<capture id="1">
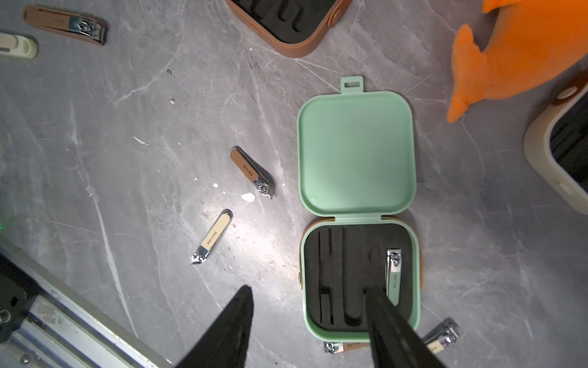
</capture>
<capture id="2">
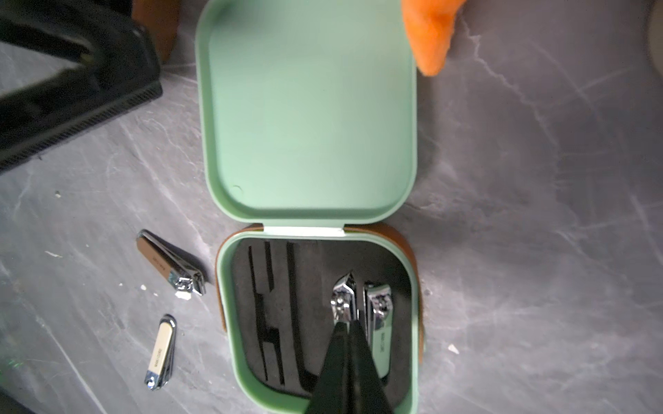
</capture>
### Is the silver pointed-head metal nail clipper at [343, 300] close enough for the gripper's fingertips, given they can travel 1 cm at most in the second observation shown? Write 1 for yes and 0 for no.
0

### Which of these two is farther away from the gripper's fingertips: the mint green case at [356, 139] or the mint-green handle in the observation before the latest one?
The mint-green handle

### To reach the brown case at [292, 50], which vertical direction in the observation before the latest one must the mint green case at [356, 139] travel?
Up

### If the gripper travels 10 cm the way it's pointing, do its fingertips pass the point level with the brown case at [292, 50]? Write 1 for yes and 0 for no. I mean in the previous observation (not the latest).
0

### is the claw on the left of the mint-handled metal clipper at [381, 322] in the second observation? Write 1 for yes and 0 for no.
1

